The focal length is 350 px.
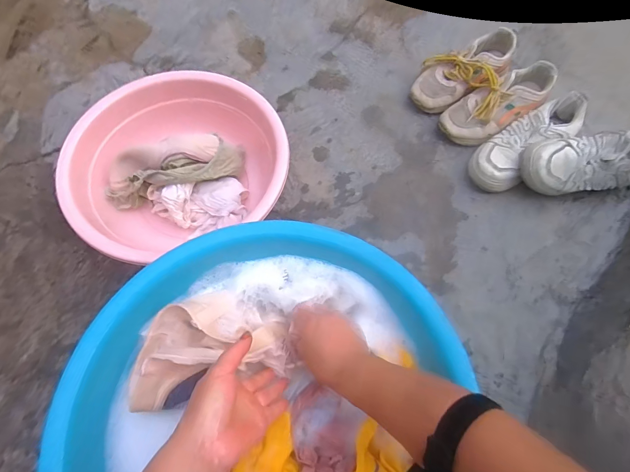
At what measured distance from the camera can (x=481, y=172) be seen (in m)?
0.653

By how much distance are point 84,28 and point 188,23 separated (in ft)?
0.818

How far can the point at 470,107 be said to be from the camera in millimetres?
709

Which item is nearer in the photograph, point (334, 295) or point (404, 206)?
point (334, 295)

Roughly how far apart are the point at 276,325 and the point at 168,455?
21.3 cm

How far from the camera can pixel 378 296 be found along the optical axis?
47.3 centimetres

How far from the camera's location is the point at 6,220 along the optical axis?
2.101ft

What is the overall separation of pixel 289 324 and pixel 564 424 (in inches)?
15.03

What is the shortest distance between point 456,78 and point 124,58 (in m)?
0.732

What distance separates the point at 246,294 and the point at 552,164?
0.561m

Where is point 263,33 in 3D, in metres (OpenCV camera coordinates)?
(-0.122, -0.482, 0.837)

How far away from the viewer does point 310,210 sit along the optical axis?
66.6 cm

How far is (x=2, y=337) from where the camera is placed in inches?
22.42

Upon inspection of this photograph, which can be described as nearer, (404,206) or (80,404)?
(80,404)

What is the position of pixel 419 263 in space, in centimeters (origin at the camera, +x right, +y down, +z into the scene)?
(18.5, 4.9, 62.6)

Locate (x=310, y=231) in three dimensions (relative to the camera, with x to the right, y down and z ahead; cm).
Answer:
(-0.6, -0.6, 48.3)

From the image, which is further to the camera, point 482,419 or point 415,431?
point 415,431

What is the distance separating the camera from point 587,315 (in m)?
0.555

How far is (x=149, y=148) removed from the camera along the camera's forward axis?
563mm

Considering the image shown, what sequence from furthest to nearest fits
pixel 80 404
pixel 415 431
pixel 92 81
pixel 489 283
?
1. pixel 92 81
2. pixel 489 283
3. pixel 80 404
4. pixel 415 431

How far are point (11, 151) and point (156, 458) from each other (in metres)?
0.717

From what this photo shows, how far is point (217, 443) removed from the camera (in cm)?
31.1

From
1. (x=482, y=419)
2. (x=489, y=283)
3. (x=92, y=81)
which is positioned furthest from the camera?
(x=92, y=81)
